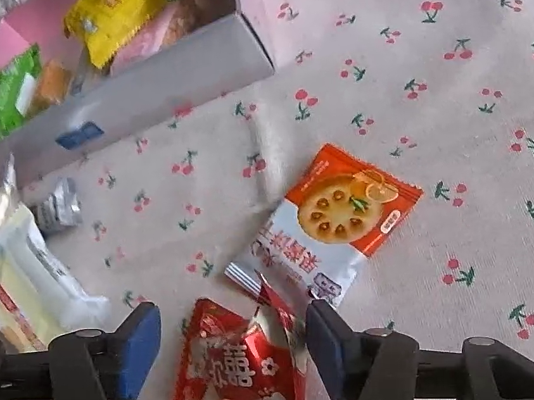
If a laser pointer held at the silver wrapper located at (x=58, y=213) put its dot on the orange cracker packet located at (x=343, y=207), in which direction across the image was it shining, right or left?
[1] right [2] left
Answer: 1
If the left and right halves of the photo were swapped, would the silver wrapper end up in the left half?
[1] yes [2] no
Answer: 2
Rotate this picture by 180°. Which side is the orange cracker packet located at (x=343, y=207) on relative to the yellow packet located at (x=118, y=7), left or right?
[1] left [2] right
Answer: 1
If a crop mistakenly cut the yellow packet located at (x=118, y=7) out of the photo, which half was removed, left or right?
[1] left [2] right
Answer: 1
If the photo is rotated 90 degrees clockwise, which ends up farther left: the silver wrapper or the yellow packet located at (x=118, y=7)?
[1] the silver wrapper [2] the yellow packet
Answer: 1
